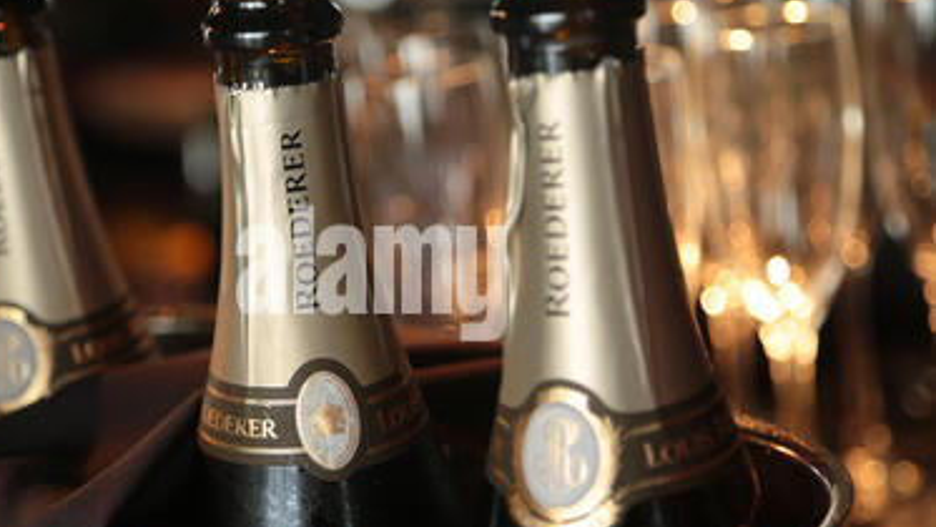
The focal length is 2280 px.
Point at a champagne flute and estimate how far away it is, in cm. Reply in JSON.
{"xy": [786, 171], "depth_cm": 93.9}
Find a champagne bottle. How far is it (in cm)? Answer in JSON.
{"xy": [598, 314], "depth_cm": 61.0}
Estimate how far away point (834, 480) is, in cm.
58.4
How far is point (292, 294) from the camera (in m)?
0.65
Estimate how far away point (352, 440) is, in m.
0.66
